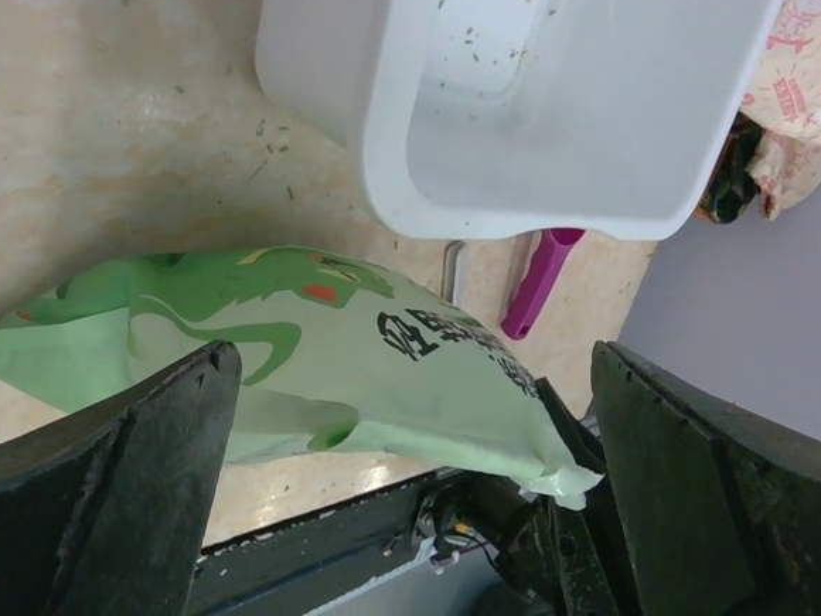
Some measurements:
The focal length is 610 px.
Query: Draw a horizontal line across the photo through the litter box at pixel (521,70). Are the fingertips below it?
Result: yes
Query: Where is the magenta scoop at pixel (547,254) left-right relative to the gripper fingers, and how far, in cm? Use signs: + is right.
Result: 11.9
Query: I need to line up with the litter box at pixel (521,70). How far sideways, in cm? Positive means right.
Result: 8.2
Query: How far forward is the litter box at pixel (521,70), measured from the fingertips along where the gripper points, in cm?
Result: 34.2
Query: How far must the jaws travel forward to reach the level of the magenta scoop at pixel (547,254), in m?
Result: 0.289
